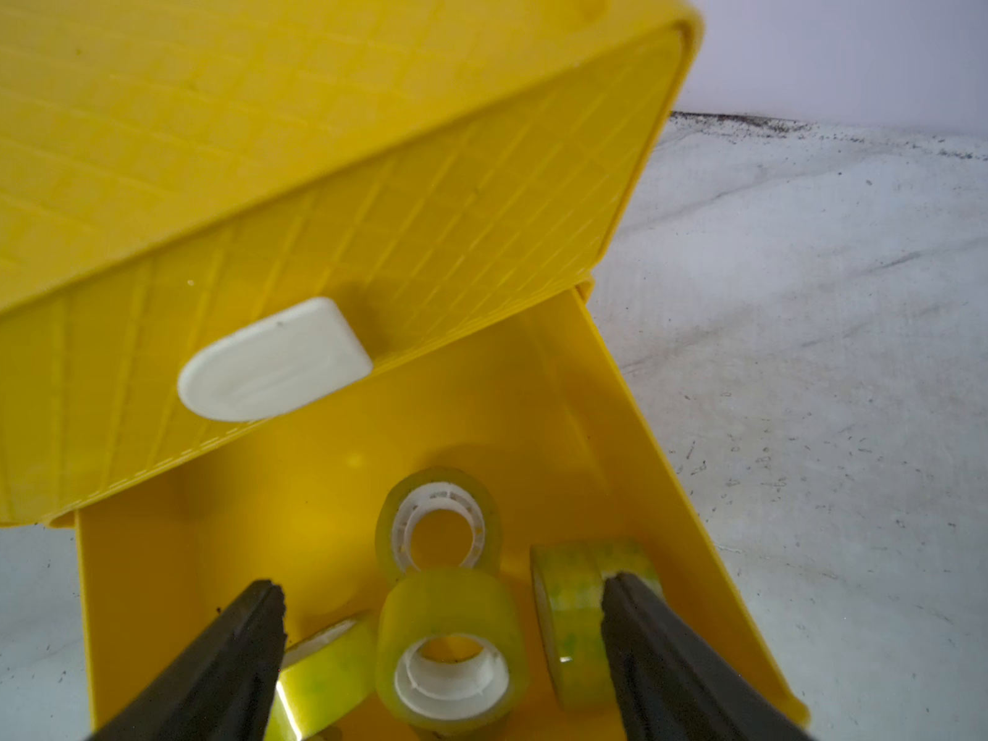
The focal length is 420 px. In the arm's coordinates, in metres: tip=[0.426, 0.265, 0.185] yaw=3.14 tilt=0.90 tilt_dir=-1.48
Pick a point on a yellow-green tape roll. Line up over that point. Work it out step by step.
Yellow-green tape roll: pixel (571, 567)
Going straight down, the gripper lands at: (454, 589)
Offset right in the picture ≈ 0.039 m
Offset up in the picture ≈ 0.006 m
Picture right, in the arm's axes = (cos(yaw), sin(yaw)) = (cos(3.14), sin(3.14)) = (-1.000, 0.002)
Picture up, in the arm's axes = (-sin(yaw), cos(yaw)) = (-0.002, -1.000)
Move = offset right · picture right + offset up · picture up = 0.039 · (-1.000, 0.002) + 0.006 · (-0.002, -1.000) = (-0.039, -0.006) m
Target = tip + move = (0.426, 0.265) + (-0.039, -0.006) = (0.387, 0.259) m
Distance to move = √((-0.039)² + (-0.006)²) = 0.039 m
Lined up before the move (within 0.02 m)? 0.039 ≥ 0.02, so no
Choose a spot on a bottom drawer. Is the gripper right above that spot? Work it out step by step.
Bottom drawer: pixel (514, 405)
Going straight down, the gripper lands at: (454, 589)
Offset right in the picture ≈ 0.026 m
Offset up in the picture ≈ 0.069 m
Picture right, in the arm's axes = (cos(yaw), sin(yaw)) = (cos(3.14), sin(3.14)) = (-1.000, 0.002)
Picture up, in the arm's axes = (-sin(yaw), cos(yaw)) = (-0.002, -1.000)
Move = offset right · picture right + offset up · picture up = 0.026 · (-1.000, 0.002) + 0.069 · (-0.002, -1.000) = (-0.026, -0.069) m
Target = tip + move = (0.426, 0.265) + (-0.026, -0.069) = (0.400, 0.196) m
Distance to move = √((-0.026)² + (-0.069)²) = 0.074 m
Lined up (within 0.02 m)? 0.074 ≥ 0.02, so no
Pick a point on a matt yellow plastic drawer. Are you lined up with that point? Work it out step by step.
Matt yellow plastic drawer: pixel (131, 173)
Going straight down, the gripper lands at: (454, 589)
Offset right in the picture ≈ -0.046 m
Offset up in the picture ≈ 0.062 m
Picture right, in the arm's axes = (cos(yaw), sin(yaw)) = (cos(3.14), sin(3.14)) = (-1.000, 0.002)
Picture up, in the arm's axes = (-sin(yaw), cos(yaw)) = (-0.002, -1.000)
Move = offset right · picture right + offset up · picture up = -0.046 · (-1.000, 0.002) + 0.062 · (-0.002, -1.000) = (0.046, -0.062) m
Target = tip + move = (0.426, 0.265) + (0.046, -0.062) = (0.472, 0.203) m
Distance to move = √(0.046² + (-0.062)²) = 0.077 m
Lined up (within 0.02 m)? 0.077 ≥ 0.02, so no
